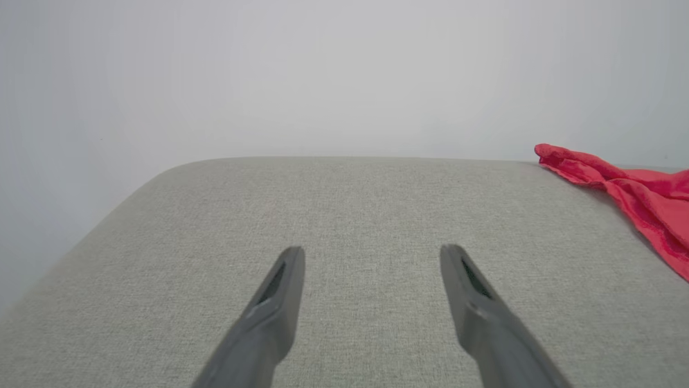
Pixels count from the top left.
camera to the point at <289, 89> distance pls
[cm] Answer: Maybe 62.1 cm.
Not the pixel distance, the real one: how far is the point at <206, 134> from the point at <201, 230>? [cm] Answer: 36.7 cm or so.
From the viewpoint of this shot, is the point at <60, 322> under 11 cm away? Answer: no
